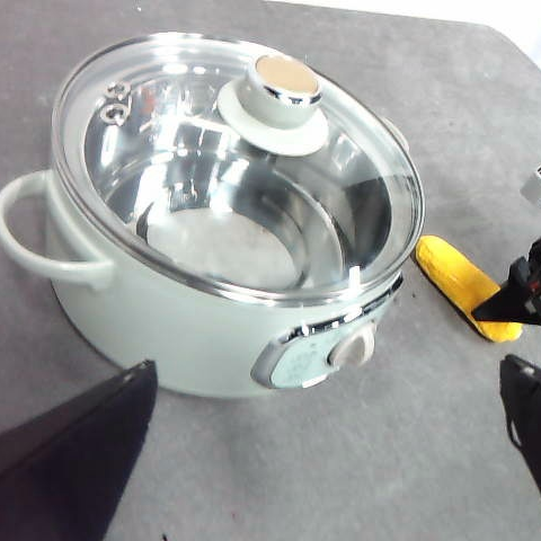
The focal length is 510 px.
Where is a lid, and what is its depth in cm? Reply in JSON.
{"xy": [229, 166], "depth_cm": 43.6}
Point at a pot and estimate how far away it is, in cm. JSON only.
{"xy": [234, 209], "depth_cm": 45.8}
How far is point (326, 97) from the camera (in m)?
0.41
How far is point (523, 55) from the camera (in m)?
1.01
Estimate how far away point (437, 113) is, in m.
0.75
